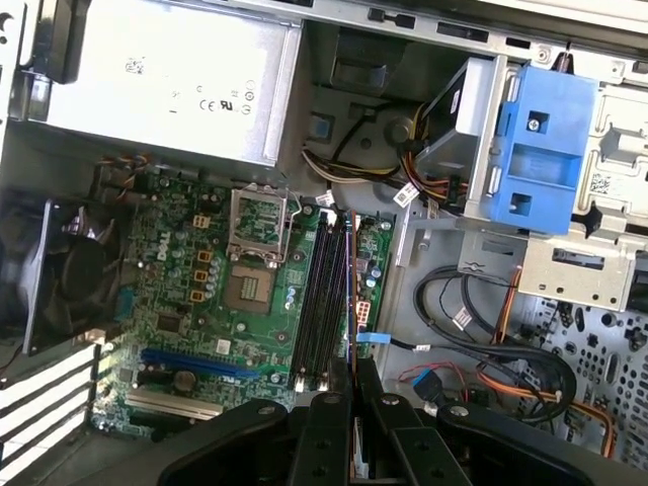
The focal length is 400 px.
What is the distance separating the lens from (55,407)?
32.0 centimetres

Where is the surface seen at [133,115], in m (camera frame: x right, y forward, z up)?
(-0.105, 0.218, 0.072)

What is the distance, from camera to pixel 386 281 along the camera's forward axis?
0.373 meters

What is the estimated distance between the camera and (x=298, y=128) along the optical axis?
0.286 m

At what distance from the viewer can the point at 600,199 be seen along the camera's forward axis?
0.711ft

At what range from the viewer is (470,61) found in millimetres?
213

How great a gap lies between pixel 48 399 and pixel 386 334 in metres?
0.277

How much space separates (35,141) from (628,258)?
0.340 metres

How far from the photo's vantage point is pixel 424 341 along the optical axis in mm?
377

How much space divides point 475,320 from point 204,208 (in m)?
0.260

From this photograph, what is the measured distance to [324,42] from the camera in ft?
0.781

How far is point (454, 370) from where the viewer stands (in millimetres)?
373

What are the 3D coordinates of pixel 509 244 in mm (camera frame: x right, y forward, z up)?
(149, 320, 2)

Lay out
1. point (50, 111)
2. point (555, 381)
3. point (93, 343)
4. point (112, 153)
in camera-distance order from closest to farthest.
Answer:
point (50, 111) < point (112, 153) < point (555, 381) < point (93, 343)

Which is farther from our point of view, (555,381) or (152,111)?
(555,381)

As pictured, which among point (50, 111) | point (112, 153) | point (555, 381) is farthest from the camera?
point (555, 381)

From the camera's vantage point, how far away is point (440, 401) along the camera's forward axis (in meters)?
0.317

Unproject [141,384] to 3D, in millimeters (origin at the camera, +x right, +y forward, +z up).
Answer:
(-169, 366, -126)

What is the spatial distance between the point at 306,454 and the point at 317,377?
0.955 feet

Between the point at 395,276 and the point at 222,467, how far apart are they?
0.299 meters

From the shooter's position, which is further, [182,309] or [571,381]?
[182,309]

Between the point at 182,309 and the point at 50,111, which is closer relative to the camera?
the point at 50,111

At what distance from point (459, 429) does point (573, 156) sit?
0.172m
